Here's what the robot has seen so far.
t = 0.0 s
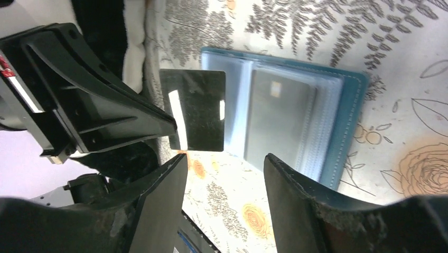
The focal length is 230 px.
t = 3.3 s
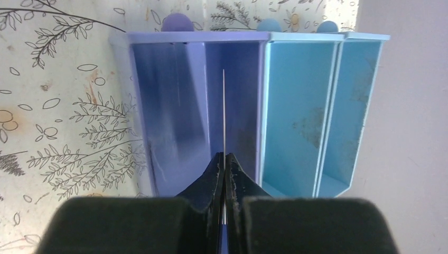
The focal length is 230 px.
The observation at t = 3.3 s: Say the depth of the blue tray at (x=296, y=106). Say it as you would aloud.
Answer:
Two hundred sixteen millimetres.
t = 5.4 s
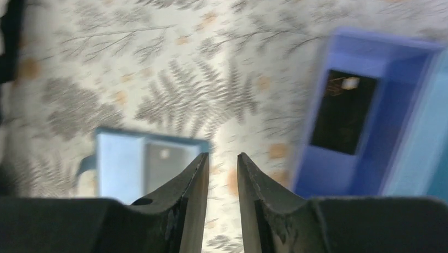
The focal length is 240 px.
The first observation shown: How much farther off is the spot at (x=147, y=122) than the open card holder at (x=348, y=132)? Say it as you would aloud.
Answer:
Fifty-seven millimetres.
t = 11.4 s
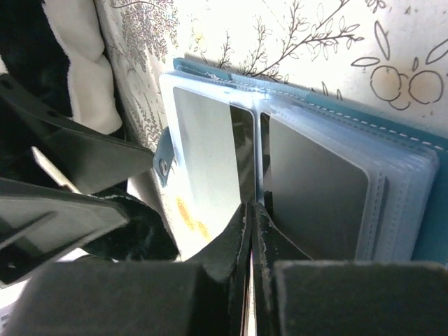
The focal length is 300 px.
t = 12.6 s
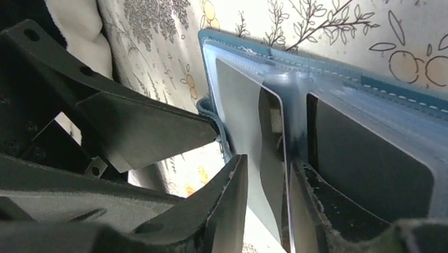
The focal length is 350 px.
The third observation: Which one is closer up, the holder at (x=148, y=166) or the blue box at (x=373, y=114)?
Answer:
The blue box.
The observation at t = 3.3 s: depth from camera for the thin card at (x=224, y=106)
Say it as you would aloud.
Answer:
One hundred eighty-nine millimetres.
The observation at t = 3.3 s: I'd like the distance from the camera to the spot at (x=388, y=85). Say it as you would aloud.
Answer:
Three hundred fifty-five millimetres.
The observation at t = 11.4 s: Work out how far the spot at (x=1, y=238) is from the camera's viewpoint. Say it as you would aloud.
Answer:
One hundred seventy-eight millimetres.
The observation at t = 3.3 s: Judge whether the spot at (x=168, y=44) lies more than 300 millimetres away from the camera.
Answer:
No.
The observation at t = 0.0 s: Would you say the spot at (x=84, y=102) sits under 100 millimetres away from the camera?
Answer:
No.
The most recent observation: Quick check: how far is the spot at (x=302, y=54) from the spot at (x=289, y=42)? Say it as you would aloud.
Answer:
Seven millimetres.
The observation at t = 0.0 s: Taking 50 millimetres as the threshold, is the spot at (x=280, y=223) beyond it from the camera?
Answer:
Yes.
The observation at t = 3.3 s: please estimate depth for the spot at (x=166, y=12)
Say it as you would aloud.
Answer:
One hundred sixty-six millimetres.
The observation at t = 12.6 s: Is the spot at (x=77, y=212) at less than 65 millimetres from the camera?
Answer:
No.
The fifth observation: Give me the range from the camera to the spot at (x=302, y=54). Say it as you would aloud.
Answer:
One hundred twenty-five millimetres.
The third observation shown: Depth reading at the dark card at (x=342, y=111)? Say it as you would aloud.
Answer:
Two hundred fifty-three millimetres.
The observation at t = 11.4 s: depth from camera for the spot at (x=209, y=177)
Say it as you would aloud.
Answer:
One hundred eighty-two millimetres.
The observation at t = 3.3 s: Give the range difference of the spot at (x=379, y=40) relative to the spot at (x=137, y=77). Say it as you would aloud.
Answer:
Forty-nine millimetres.
